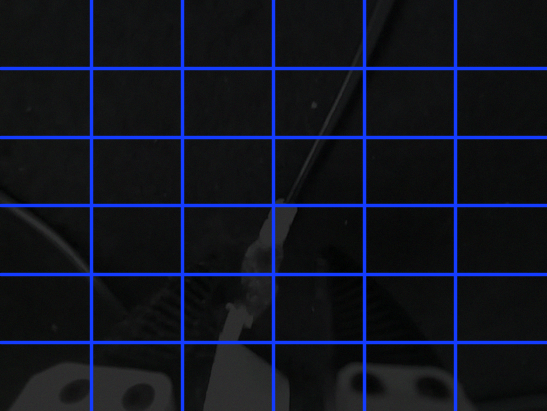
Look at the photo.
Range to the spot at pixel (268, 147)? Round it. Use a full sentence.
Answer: In this image, the depth of the spot at pixel (268, 147) is roughly 13 centimetres.
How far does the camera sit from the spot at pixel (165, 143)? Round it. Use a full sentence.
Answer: The distance from the camera to the spot at pixel (165, 143) is 13 centimetres.
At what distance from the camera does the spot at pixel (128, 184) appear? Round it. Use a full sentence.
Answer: The z-distance from the camera to the spot at pixel (128, 184) is 13 centimetres.
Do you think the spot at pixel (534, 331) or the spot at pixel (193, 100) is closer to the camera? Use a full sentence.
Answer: Of the spot at pixel (534, 331) and the spot at pixel (193, 100), the one in front from the camera's view is the spot at pixel (193, 100).
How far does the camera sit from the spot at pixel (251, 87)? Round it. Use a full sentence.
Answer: Along the camera's viewing axis, the spot at pixel (251, 87) is 12 centimetres out.
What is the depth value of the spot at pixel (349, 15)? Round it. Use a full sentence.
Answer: The spot at pixel (349, 15) has a depth from the camera of 11 centimetres.
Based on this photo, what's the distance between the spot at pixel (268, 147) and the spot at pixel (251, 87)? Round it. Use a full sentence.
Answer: The spot at pixel (251, 87) lies at a distance from the spot at pixel (268, 147) of about 2 centimetres.
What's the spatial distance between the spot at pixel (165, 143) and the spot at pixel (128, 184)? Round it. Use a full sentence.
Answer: In the real scene, the spot at pixel (165, 143) and the spot at pixel (128, 184) are separated by 2 centimetres, point to point.
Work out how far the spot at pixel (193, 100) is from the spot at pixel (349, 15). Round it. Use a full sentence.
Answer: Between the spot at pixel (193, 100) and the spot at pixel (349, 15), the distance is 5 centimetres.
